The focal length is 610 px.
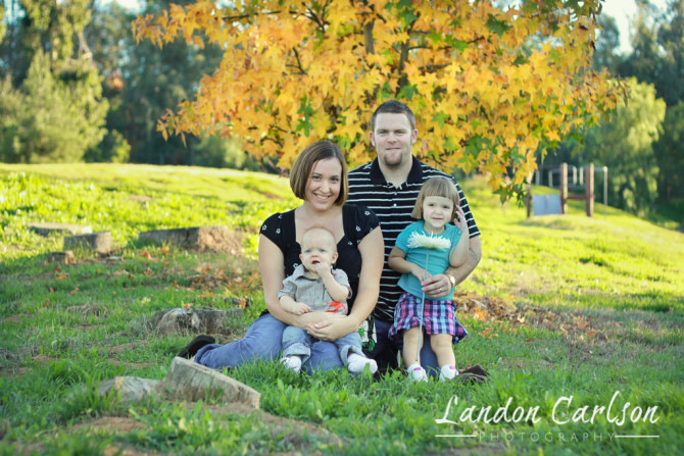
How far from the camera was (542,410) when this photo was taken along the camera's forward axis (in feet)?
10.1

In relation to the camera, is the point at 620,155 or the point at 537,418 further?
the point at 620,155

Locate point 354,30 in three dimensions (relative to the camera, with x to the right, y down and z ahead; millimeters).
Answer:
(139, -2152, 6656)

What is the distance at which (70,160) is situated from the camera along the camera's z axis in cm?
3191

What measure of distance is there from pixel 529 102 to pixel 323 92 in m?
2.26

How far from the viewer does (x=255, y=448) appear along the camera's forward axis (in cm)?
260

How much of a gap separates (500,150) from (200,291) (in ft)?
12.3

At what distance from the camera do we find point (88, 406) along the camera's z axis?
2895mm

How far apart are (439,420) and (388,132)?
230 cm

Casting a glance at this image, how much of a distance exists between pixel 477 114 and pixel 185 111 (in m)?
3.23

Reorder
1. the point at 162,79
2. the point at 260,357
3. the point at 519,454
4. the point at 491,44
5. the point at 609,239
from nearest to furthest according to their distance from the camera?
the point at 519,454
the point at 260,357
the point at 491,44
the point at 609,239
the point at 162,79

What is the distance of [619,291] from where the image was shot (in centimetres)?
968

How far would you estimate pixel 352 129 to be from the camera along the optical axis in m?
6.11

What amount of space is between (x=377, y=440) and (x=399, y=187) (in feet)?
8.11

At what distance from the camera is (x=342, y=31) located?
6086 millimetres

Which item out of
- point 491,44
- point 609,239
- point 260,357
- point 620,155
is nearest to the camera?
point 260,357

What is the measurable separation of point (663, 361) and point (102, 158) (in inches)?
1496

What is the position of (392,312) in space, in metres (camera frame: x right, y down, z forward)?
(0.39, 0.66, 4.74)

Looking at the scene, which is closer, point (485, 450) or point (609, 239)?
point (485, 450)

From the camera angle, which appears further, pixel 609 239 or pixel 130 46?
pixel 130 46

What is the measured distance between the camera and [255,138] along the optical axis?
6.57 meters

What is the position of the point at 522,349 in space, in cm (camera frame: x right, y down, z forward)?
(159, 107, 542)

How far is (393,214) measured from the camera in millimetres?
4785
